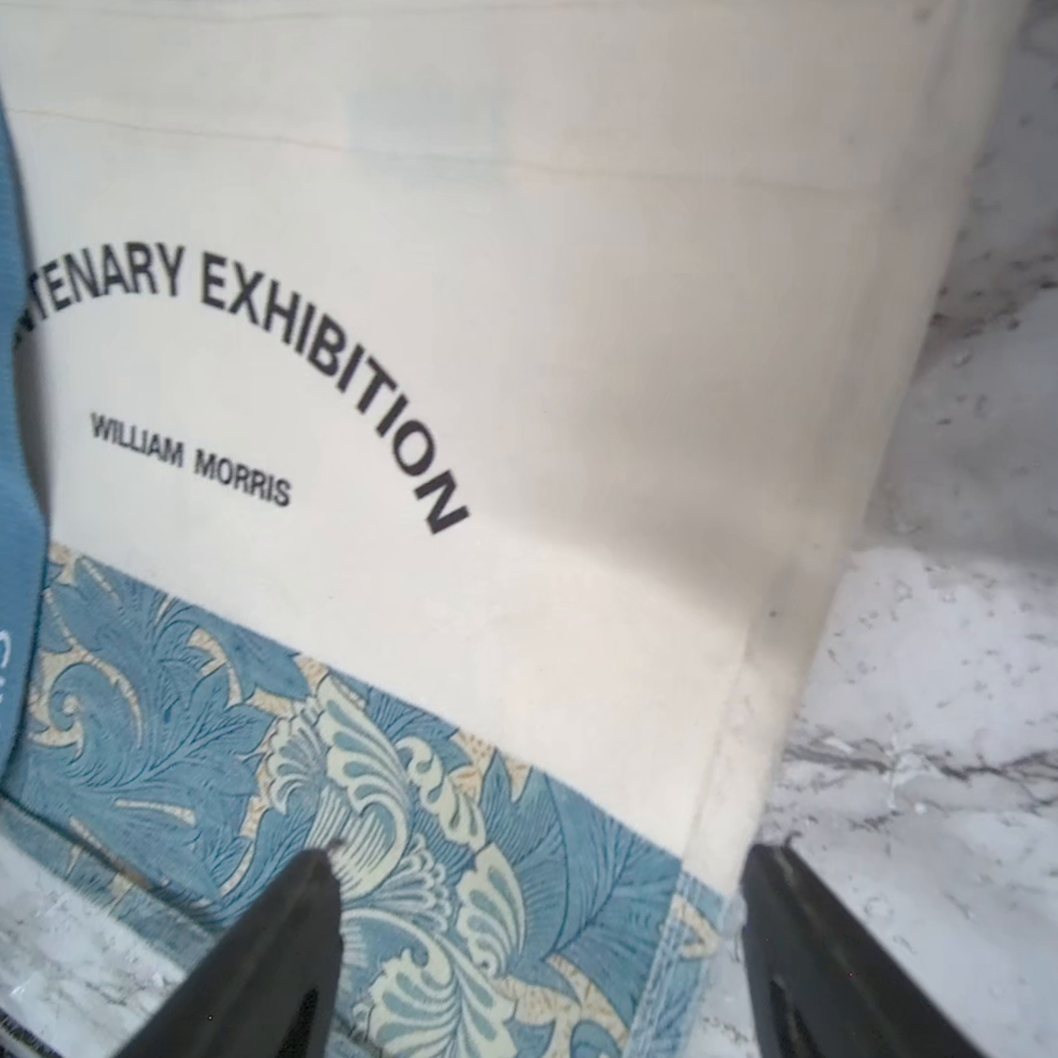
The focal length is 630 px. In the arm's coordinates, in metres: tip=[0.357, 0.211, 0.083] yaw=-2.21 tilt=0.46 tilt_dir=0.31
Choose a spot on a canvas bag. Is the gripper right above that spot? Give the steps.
Canvas bag: pixel (487, 259)
Going straight down, the gripper lands at: (629, 703)
Gap right in the picture: about -0.030 m
Gap up in the picture: about 0.095 m
Picture right, in the arm's axes = (cos(yaw), sin(yaw)) = (cos(-2.21), sin(-2.21)) = (-0.597, -0.803)
Picture up, in the arm's axes = (-sin(yaw), cos(yaw)) = (0.803, -0.597)
Move = gap right * picture right + gap up * picture up = -0.030 * (-0.597, -0.803) + 0.095 * (0.803, -0.597) = (0.094, -0.033) m
New position = tip + move = (0.357, 0.211) + (0.094, -0.033) = (0.451, 0.178) m
Distance to move = sqrt(0.094^2 + (-0.033)^2) = 0.100 m
Lined up (within 0.02 m)? 0.100 >= 0.02, so no
